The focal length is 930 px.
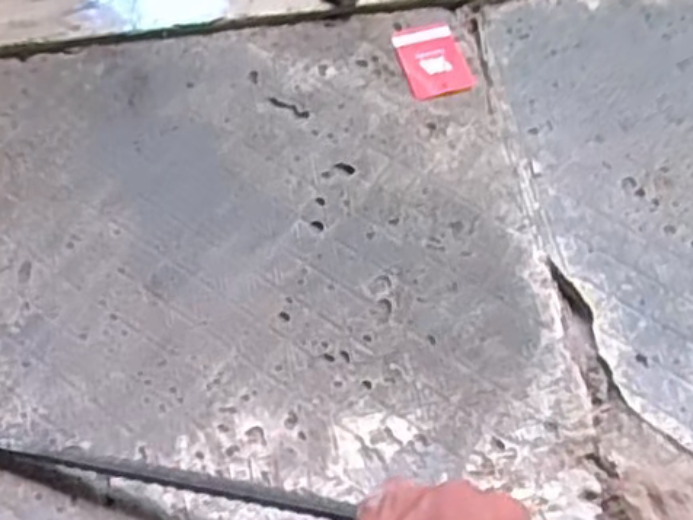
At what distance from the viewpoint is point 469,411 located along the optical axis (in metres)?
0.567

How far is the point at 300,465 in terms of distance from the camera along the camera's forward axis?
54.7cm

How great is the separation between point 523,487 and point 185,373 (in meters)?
0.215

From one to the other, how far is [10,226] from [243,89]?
194 millimetres

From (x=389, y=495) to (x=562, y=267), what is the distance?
0.232 meters

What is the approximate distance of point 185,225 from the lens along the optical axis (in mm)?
624

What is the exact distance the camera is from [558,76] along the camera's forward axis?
701 millimetres

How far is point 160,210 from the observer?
630mm

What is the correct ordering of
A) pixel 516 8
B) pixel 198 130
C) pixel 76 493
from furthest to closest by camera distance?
pixel 516 8 > pixel 198 130 > pixel 76 493

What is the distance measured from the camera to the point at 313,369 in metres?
0.579

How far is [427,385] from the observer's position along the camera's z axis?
22.62 inches

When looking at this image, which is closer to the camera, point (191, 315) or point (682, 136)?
point (191, 315)

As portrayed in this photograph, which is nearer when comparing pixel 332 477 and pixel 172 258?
pixel 332 477

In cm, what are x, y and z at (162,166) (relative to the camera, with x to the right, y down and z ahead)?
(-13.0, -6.6, 65.0)

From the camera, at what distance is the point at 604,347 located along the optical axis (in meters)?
0.594

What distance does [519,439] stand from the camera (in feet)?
1.836

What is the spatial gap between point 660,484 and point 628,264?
14.8 centimetres

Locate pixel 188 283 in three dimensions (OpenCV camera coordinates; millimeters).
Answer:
(-103, 15, 601)

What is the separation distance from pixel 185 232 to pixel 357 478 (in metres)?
0.202

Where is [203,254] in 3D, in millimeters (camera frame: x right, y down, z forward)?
(-96, -4, 613)

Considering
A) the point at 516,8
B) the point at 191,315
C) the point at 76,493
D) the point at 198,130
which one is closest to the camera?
the point at 76,493

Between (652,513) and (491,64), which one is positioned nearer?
(652,513)

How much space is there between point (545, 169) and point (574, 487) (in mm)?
224
